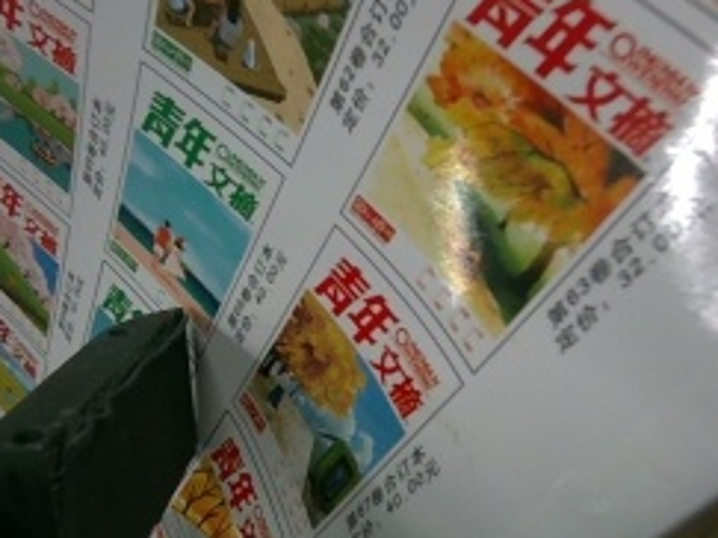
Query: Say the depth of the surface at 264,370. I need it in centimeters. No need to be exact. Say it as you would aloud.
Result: eight centimetres
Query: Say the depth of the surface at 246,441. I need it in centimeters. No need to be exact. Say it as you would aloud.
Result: nine centimetres
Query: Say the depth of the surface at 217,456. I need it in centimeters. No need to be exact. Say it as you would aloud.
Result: nine centimetres
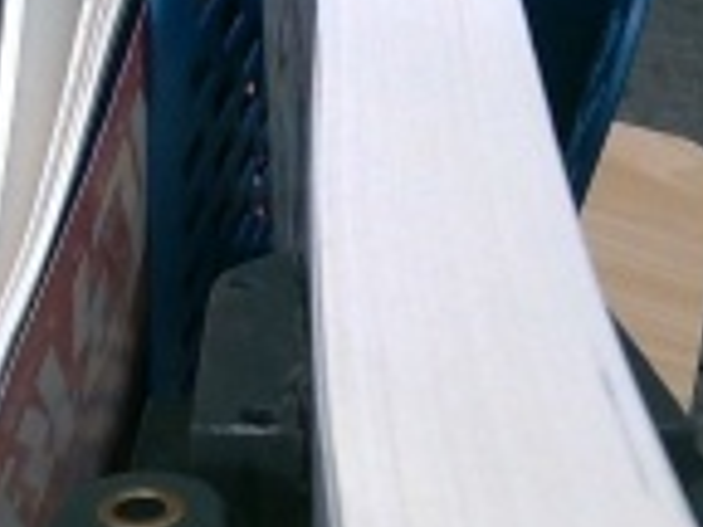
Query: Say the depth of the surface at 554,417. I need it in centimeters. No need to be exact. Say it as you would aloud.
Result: seven centimetres
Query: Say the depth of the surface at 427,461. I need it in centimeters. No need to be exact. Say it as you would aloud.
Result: seven centimetres
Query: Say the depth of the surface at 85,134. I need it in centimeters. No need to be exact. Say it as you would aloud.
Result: eighteen centimetres
